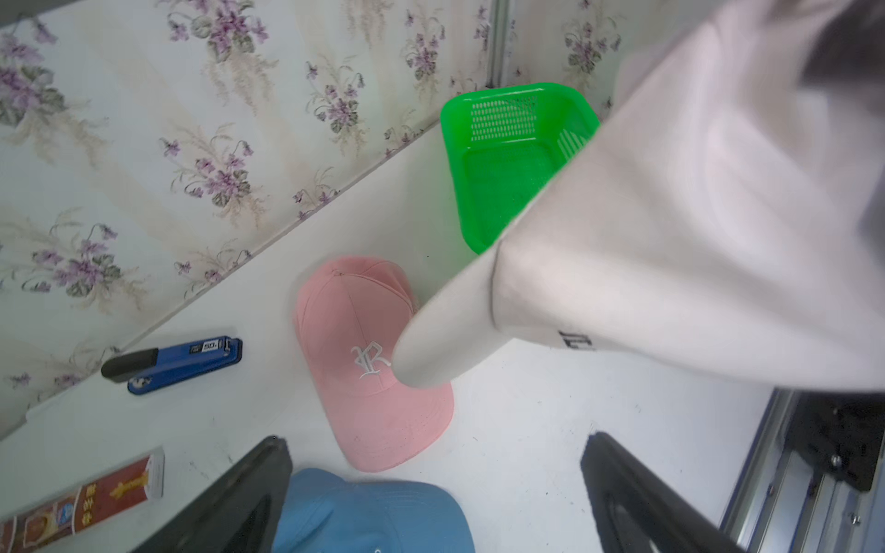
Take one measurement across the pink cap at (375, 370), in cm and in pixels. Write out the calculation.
True span ≈ 24.6 cm
Edges: (331, 261), (411, 456)
Span in the image = √((411 − 331)² + (456 − 261)²) = 211 px
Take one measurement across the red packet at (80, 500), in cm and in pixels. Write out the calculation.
True span ≈ 5.1 cm
Edges: (74, 487), (91, 526)
Span in the image = √((91 − 74)² + (526 − 487)²) = 43 px
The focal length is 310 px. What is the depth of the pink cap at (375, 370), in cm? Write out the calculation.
Depth = focal length × true span / span in the image = 310 × 24.6 / 211 = 36.1 cm
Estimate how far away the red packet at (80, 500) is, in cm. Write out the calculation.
Depth = focal length × true span / span in the image = 310 × 5.1 / 43 = 36.8 cm
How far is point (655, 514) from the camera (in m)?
0.07
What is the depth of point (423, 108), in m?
0.72
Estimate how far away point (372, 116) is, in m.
0.63
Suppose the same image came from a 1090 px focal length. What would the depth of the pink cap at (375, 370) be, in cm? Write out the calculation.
Depth = focal length × true span / span in the image = 1090 × 24.6 / 211 = 127.1 cm
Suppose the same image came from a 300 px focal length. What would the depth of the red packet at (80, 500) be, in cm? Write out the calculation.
Depth = focal length × true span / span in the image = 300 × 5.1 / 43 = 35.6 cm
